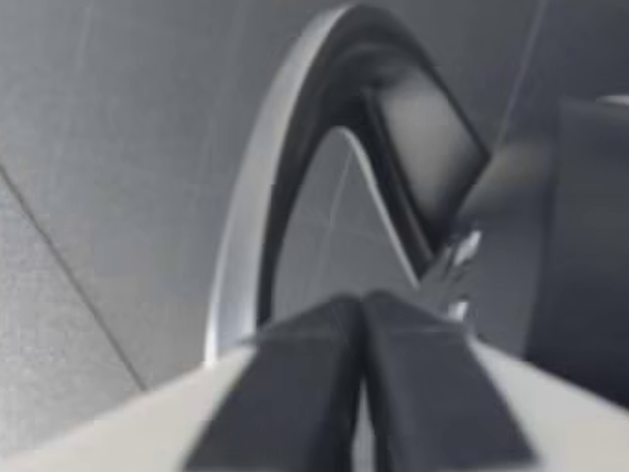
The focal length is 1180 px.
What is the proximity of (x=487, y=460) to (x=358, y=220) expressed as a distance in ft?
1.129

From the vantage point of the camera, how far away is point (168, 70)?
0.403 meters

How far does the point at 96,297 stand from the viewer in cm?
42.8

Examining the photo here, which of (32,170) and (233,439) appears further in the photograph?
(32,170)

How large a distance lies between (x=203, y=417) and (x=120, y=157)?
0.340m

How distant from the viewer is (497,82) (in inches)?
15.66

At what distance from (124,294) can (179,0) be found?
0.350ft

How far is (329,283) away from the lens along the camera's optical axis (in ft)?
1.383

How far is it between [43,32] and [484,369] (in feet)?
1.109

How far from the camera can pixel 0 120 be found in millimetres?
411

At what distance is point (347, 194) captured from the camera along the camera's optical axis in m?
0.412

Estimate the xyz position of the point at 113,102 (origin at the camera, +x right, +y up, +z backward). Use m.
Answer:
(-0.069, 0.046, -0.407)

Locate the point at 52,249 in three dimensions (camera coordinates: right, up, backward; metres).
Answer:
(-0.093, -0.005, -0.423)

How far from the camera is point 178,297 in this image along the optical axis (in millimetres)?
427

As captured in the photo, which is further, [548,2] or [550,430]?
[548,2]

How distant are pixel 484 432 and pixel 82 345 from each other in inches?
14.61

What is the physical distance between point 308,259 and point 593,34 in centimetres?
12.5

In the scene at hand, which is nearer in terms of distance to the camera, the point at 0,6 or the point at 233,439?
the point at 233,439

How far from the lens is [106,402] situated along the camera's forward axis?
17.31 inches

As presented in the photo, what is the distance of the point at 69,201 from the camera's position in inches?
16.47

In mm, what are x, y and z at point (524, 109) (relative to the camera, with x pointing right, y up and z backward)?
(72, 43, -400)
